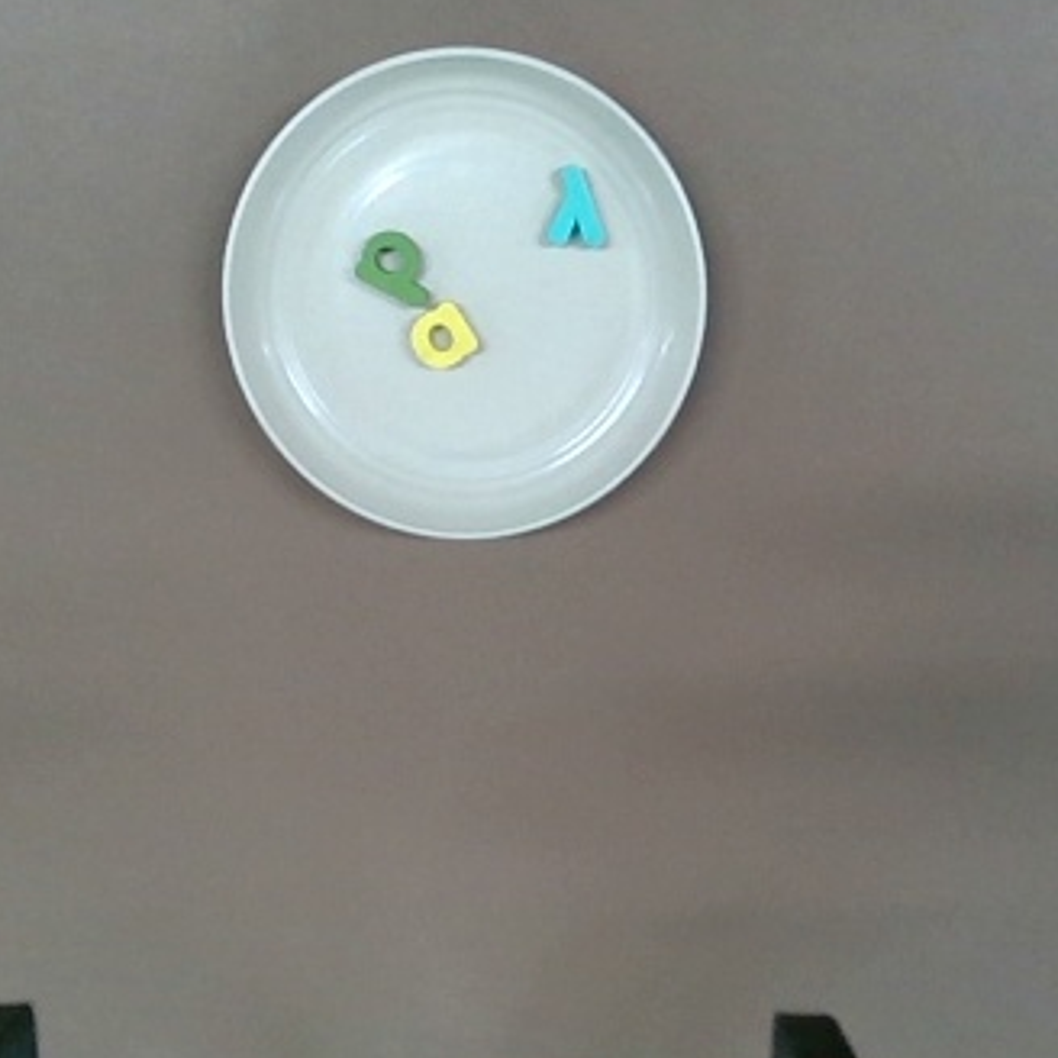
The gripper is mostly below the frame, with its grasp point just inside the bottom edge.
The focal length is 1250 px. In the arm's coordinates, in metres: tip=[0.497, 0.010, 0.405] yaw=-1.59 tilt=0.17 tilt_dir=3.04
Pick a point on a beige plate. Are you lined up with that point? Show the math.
Beige plate: at (524, 437)
Where the gripper would land: (476, 467)
Error right in the image ≈ 0.022 m
Error up in the image ≈ 0.013 m
Image right, in the arm's axes = (cos(yaw), sin(yaw)) = (cos(-1.59), sin(-1.59)) = (-0.019, -1.000)
Image up, in the arm's axes = (-sin(yaw), cos(yaw)) = (1.000, -0.019)
Move = error right * image right + error up * image up = 0.022 * (-0.019, -1.000) + 0.013 * (1.000, -0.019) = (0.013, -0.022) m
Target = tip + move = (0.497, 0.010) + (0.013, -0.022) = (0.510, -0.012) m
Distance to move = sqrt(0.013^2 + (-0.022)^2) = 0.026 m
Lined up (within 0.02 m)? 0.026 >= 0.02, so no
